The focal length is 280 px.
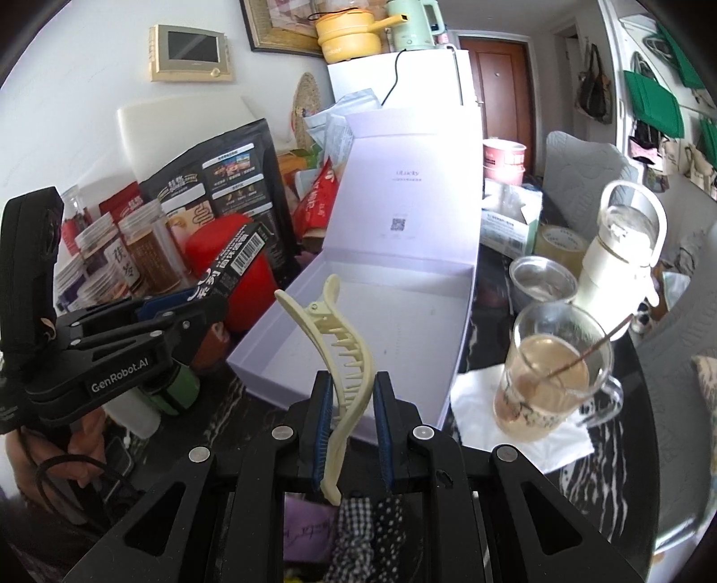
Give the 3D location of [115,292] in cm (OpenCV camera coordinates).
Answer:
(-24.7, -1.4, 20.9)

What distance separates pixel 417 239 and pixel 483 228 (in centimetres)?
17.5

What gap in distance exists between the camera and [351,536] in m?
0.15

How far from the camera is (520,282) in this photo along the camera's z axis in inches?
12.92

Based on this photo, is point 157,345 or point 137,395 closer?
point 157,345

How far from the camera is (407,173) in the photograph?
1.234 ft

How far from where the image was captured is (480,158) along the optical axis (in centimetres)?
33.5

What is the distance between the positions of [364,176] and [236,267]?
0.30 m

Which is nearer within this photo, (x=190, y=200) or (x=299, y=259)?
(x=190, y=200)

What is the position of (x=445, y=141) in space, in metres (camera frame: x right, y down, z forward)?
(0.146, -0.259, 0.361)

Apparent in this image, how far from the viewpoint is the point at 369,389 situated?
0.362 ft

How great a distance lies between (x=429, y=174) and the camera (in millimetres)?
362

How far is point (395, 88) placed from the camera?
0.73 m

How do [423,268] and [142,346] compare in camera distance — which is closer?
[142,346]

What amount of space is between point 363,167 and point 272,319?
0.917 feet

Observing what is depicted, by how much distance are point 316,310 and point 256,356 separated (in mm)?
211

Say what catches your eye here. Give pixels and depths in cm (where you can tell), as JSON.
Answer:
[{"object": "white box", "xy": [407, 366], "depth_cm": 29.4}, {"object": "metal cup", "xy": [542, 280], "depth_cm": 32.3}, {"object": "lip gloss box", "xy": [237, 260], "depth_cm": 18.4}, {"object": "white kettle", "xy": [623, 260]}, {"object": "black marble table", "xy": [605, 476]}, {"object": "checked fabric scrunchie", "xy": [363, 534], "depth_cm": 15.7}]

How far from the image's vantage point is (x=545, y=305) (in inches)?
7.10
